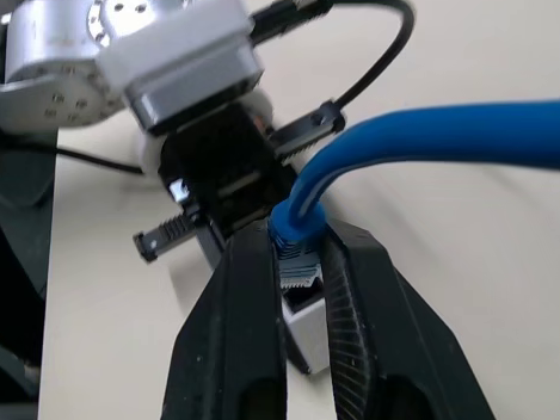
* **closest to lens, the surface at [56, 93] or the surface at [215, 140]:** The surface at [215, 140].
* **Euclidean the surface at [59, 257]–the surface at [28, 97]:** 10.3 centimeters.
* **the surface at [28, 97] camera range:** 21.5 centimeters.
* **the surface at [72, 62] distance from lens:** 20.6 centimeters.
